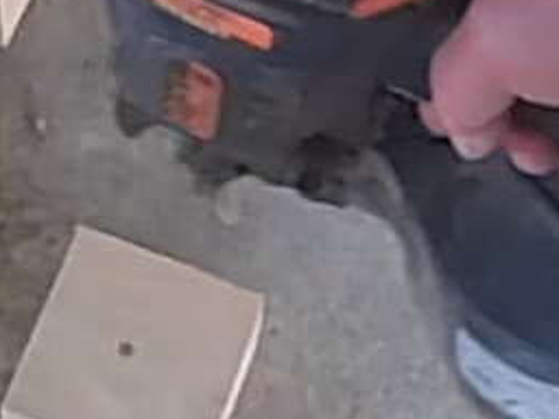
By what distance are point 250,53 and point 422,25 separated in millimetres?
57

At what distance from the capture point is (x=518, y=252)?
1.917ft

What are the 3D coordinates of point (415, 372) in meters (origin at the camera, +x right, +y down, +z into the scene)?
(0.068, 0.081, 0.797)

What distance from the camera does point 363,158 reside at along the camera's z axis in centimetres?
62.1

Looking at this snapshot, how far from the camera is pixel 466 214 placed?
598 millimetres

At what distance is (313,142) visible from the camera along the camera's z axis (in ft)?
1.96

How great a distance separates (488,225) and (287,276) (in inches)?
9.16

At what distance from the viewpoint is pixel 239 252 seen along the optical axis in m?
0.81

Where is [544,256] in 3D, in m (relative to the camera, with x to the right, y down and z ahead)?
(0.097, 0.017, 0.582)

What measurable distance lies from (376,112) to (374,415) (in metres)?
0.23

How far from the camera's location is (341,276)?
81.7 cm

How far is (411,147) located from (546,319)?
8.6 cm

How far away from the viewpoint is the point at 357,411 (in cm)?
78.5

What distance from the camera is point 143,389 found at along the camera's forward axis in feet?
2.28

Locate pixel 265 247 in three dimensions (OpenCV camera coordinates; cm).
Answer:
(-0.8, 2.0, 81.9)

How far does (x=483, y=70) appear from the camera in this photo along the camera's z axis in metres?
0.48

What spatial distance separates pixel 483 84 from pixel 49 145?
0.38 m
